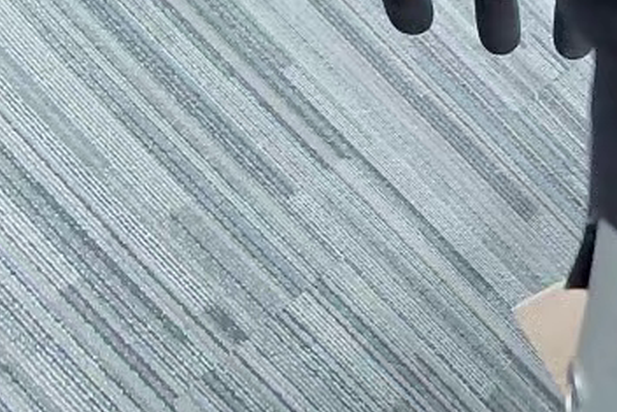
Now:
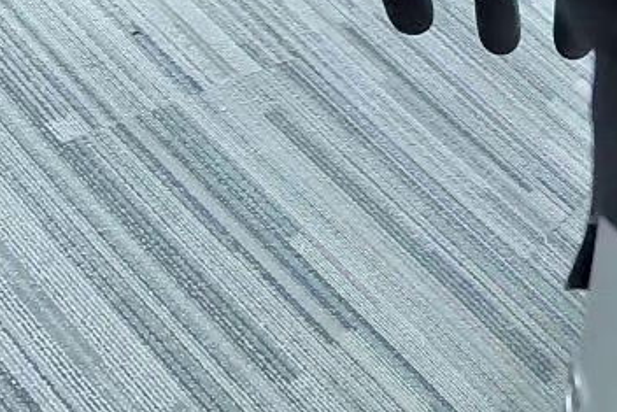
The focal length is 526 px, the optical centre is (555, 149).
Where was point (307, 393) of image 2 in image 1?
[305, 209]
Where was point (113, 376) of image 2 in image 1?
[121, 177]
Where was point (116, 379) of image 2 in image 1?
[125, 181]
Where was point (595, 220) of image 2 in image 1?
on the gripper
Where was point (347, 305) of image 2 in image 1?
[342, 137]
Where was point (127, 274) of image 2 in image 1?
[127, 88]
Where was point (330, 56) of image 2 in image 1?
out of view
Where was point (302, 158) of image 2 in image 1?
out of view
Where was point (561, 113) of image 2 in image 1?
out of view
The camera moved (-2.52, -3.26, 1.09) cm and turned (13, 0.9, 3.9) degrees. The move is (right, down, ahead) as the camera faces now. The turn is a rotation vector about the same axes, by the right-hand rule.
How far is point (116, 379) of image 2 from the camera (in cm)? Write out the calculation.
Match in image 1: (125, 181)
Lens distortion: small
Without the rotation = (125, 181) rotated by (-13, -0.9, -3.9) degrees = (97, 338)
Disparity in y = 338 - 379 = -41 px
Pixels from centre = 338 - 149 = 189 px
Depth = (focal length * move down - pixels from centre * move ahead) / disparity = (526 * (-3.26) - 189 * 1.09) / (-41) = (-1714.76 - 206.01) / (-41) = -1920.77 / (-41) = 46.8 cm
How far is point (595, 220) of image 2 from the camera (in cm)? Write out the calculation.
Match in image 1: it moves with the camera, so can't triangulate
Depth ~ 6.1 cm
